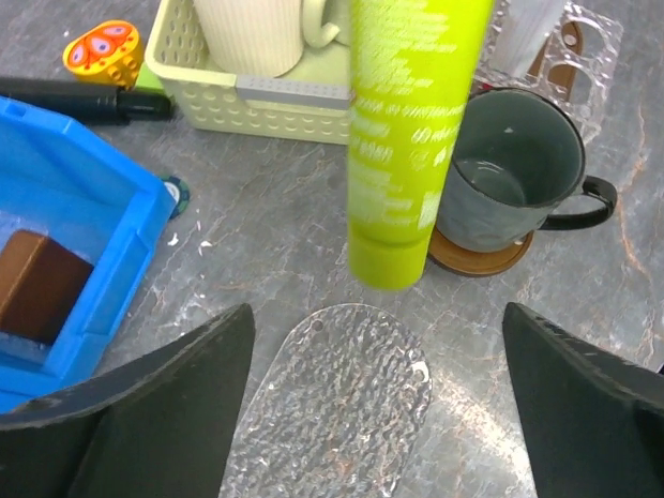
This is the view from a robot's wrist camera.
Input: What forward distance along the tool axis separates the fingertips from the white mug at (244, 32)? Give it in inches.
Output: Approximately 11.2 inches.
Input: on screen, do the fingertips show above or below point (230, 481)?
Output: The fingertips appear above point (230, 481) in the frame.
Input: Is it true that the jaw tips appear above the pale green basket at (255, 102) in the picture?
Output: No.
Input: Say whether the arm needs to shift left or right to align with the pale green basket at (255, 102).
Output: That's left.
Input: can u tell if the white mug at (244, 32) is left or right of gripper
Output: left
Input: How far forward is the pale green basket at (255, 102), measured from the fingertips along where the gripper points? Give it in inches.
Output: 9.2 inches from the fingertips.
